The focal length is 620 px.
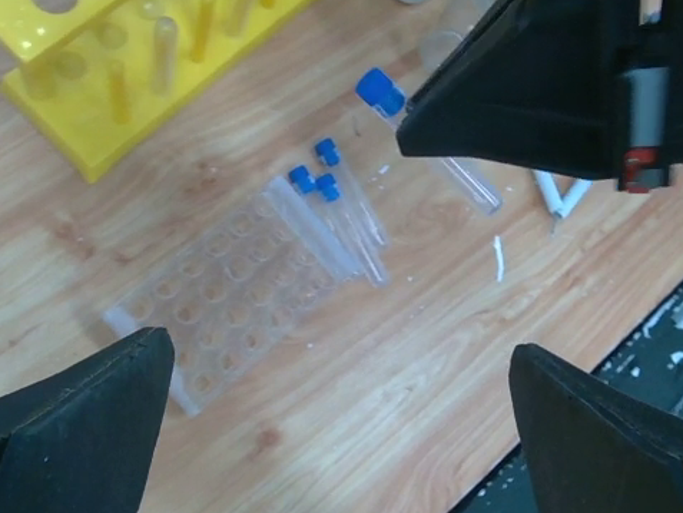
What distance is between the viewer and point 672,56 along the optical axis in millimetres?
161

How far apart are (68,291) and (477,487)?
296 mm

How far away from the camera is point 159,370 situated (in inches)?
5.56

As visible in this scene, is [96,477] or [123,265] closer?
[96,477]

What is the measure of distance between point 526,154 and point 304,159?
221 mm

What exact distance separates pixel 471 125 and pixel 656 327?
13.74 inches

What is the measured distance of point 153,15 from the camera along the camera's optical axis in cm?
39.1

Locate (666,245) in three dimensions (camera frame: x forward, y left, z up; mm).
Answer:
(504, -266, 9)

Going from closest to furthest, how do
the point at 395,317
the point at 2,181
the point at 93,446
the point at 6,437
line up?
the point at 6,437 < the point at 93,446 < the point at 2,181 < the point at 395,317

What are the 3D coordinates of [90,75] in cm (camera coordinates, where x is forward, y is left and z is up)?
(37.3, 15.1, 10.9)

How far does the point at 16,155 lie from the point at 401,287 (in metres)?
0.255

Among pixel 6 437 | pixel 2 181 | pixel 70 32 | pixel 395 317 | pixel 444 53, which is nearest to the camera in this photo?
pixel 6 437

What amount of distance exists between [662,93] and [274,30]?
309 mm

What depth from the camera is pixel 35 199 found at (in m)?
0.364

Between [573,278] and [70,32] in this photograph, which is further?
[573,278]

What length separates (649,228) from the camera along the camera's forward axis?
50.2cm

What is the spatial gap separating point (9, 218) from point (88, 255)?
4.8cm

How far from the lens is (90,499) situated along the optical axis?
0.341 feet

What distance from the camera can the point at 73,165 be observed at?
373 mm

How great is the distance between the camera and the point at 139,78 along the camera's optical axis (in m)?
0.382

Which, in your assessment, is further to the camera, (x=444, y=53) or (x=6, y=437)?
(x=444, y=53)

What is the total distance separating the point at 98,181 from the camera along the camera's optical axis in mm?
377

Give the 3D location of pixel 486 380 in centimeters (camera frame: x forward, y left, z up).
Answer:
(43.3, -10.2, -8.7)
